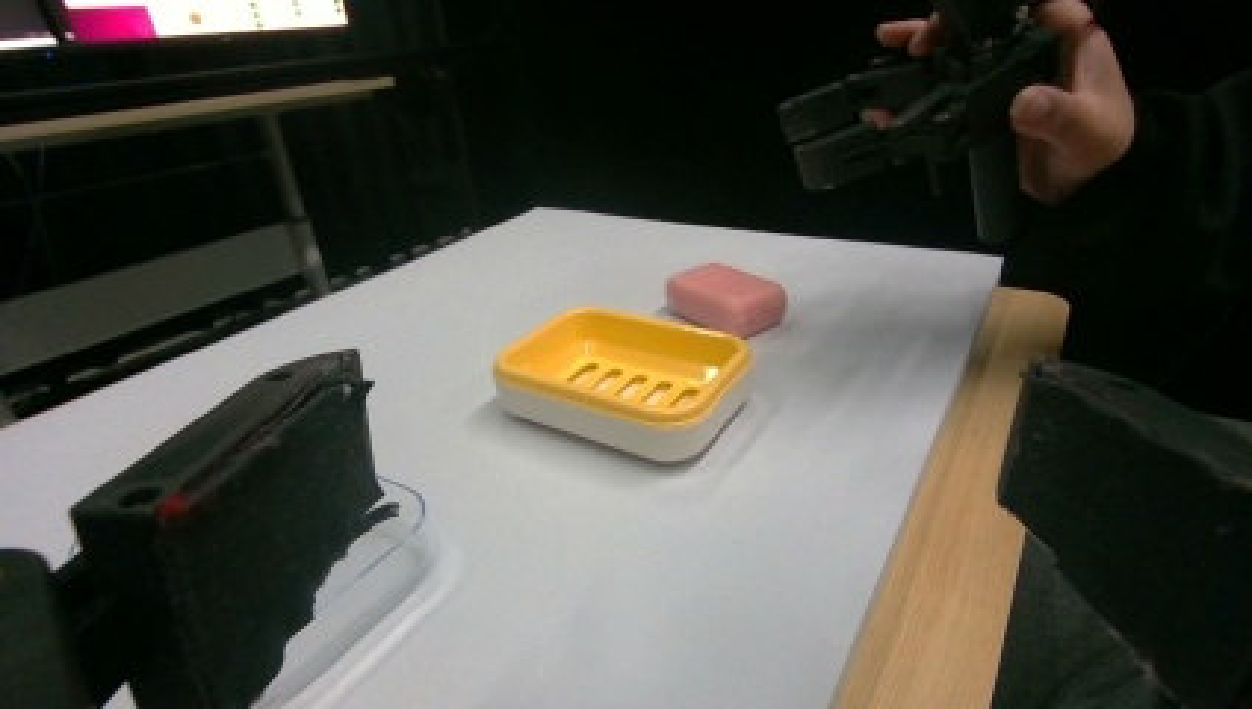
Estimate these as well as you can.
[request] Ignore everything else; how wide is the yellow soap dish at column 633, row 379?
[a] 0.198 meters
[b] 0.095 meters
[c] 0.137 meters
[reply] [c]
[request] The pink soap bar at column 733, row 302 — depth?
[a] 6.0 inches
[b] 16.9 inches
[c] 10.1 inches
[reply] [b]
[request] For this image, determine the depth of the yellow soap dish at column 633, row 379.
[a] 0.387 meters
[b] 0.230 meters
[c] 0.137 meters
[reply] [a]
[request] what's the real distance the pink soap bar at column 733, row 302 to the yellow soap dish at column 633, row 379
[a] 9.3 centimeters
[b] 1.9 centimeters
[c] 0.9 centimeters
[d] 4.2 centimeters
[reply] [a]
